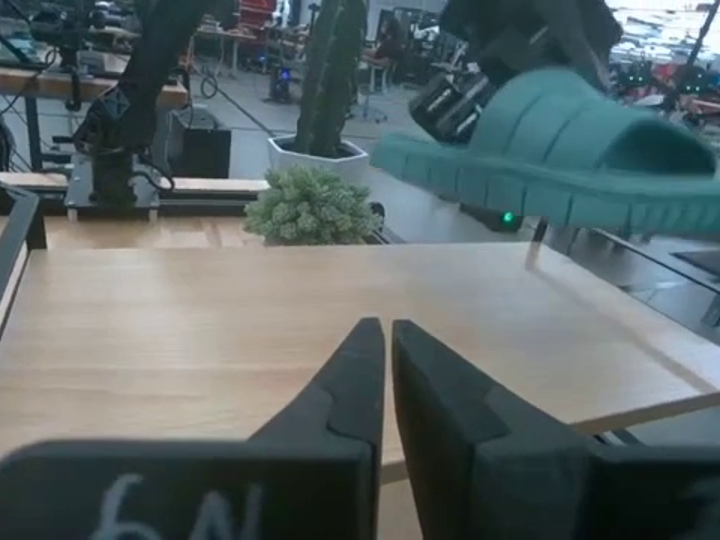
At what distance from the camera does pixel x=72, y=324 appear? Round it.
9 inches.
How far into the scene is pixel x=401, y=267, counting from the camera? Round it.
14 inches.
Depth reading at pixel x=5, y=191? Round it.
25 inches.
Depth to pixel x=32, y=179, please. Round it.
30 inches.
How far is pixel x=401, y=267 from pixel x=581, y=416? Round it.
6 inches.
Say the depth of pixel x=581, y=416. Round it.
9 inches.
